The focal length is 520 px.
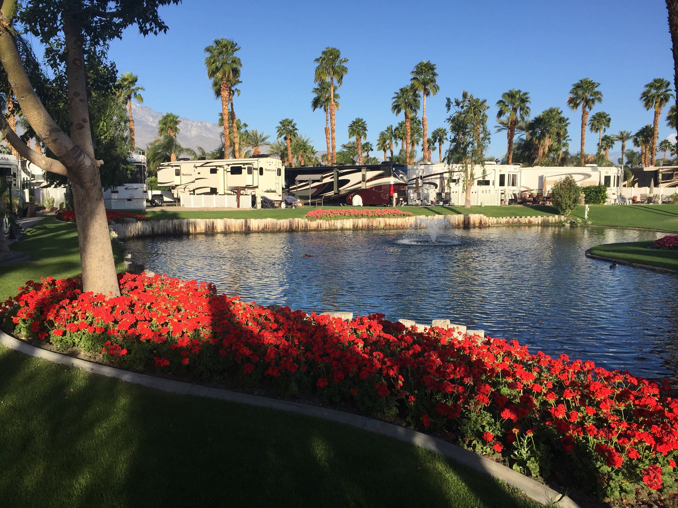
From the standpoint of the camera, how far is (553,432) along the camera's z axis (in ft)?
17.9

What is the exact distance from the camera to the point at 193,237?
33188 millimetres

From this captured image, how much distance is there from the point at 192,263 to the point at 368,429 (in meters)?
17.6

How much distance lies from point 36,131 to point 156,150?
7307 centimetres

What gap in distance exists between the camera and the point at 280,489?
4.59m

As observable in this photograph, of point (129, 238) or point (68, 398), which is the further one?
point (129, 238)

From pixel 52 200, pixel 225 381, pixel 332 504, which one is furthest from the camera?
pixel 52 200

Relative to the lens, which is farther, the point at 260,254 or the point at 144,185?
the point at 144,185

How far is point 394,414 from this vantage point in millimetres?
6297

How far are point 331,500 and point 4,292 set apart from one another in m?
10.9

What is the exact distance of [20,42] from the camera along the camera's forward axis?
10.5 metres

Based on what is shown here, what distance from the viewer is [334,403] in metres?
6.61

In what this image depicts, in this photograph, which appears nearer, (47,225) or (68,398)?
(68,398)

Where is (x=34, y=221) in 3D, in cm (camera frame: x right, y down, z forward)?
(-1922, -206, 3269)

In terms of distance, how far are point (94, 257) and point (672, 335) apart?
12.6 metres

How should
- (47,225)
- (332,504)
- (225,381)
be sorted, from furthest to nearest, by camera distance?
(47,225) → (225,381) → (332,504)

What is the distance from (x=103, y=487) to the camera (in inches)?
179

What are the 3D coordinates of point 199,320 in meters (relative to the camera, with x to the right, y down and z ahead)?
(-2.19, 1.04, 8.12)

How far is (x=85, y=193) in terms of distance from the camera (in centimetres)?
941

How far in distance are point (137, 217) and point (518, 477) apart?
33119mm

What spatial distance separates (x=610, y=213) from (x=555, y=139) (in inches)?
1365

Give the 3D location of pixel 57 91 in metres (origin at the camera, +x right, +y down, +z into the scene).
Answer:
(-6.30, -3.64, 11.59)

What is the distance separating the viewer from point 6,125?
859cm
